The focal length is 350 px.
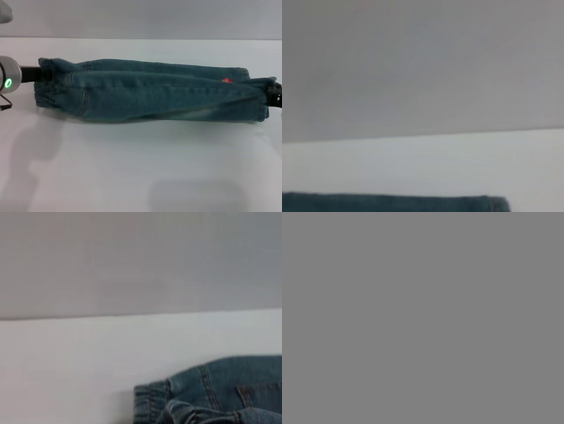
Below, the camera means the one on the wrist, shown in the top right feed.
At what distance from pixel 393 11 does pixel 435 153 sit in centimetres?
18.2

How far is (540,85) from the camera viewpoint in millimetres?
413

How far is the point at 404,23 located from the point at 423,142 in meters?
0.166

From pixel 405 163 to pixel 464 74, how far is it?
129mm

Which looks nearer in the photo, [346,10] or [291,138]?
[346,10]

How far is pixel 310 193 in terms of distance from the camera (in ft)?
1.315

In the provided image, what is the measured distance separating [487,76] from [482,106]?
0.047 metres

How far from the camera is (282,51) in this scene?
387 millimetres

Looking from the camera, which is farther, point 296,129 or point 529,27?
point 296,129

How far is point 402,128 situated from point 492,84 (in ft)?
0.436

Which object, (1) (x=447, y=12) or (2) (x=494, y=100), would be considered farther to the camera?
(2) (x=494, y=100)

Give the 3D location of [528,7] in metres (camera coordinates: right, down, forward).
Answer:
(0.104, -0.097, 0.348)

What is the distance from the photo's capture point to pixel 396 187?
0.395 meters

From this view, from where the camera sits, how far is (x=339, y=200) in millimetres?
384

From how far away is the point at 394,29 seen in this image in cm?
36.8

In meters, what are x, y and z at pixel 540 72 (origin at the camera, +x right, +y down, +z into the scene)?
(0.133, -0.038, 0.400)

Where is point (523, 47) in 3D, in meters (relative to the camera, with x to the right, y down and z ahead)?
(0.108, -0.063, 0.378)

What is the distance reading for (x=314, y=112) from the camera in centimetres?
44.9

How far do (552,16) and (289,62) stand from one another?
0.937 feet

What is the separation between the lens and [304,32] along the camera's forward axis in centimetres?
37.1

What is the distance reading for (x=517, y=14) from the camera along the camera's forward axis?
13.92 inches
